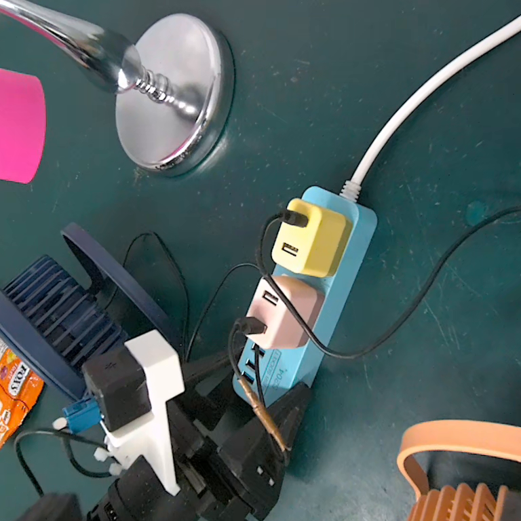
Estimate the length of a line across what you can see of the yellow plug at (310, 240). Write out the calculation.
True size: about 4.2 cm
Endpoints: (299, 273), (323, 208)
Size in the image = sqrt((323 - 299)^2 + (273 - 208)^2) = 69 px
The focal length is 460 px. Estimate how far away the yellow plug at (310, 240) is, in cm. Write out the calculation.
Distance = focal length * true size / size in the image = 460 * 4.2 / 69 = 28.0 cm
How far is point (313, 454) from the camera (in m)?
0.34
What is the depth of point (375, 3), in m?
0.35
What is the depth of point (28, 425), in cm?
54.1
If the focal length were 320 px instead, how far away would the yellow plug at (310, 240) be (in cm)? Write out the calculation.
Distance = focal length * true size / size in the image = 320 * 4.2 / 69 = 19.5 cm
